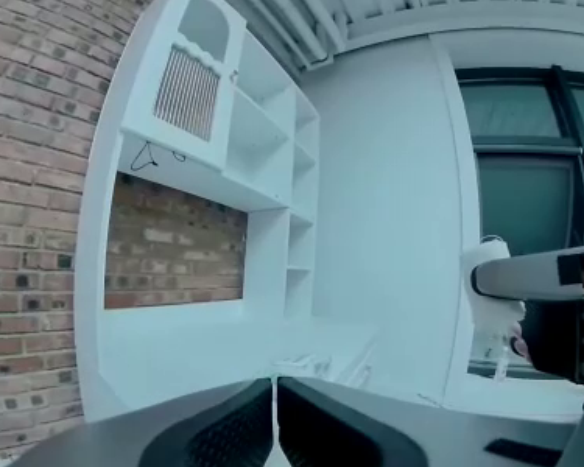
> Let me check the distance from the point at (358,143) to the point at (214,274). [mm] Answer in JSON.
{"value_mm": 1188}
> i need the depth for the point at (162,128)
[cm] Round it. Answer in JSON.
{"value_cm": 48}
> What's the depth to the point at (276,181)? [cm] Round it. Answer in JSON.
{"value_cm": 103}
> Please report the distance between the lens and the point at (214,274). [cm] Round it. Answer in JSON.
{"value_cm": 100}
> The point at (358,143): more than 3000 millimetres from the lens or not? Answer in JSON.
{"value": false}
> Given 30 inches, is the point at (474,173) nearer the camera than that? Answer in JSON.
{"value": false}
